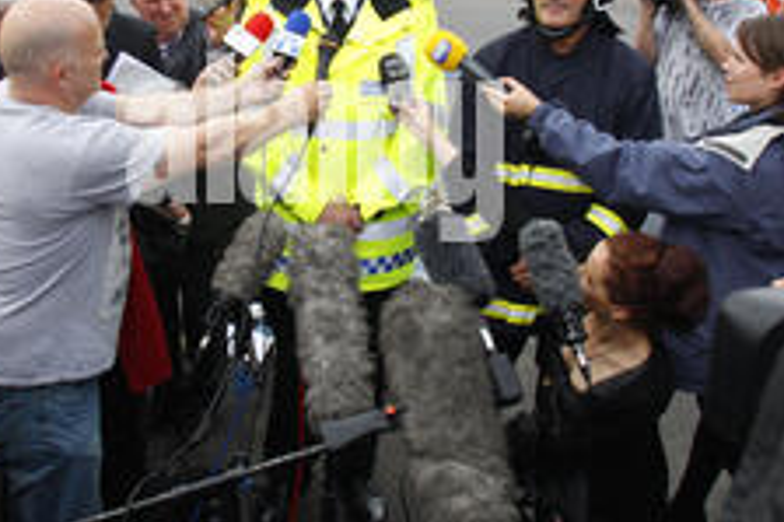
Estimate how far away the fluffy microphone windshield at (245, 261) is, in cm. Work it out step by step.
Opposite edges: (275, 212), (223, 301)
Physical size: about 27.8 cm
Size in the image = sqrt((275 - 223)^2 + (301 - 212)^2) = 103 px
Focal length: about 920 px
Distance = focal length * physical size / size in the image = 920 * 27.8 / 103 = 248.3 cm
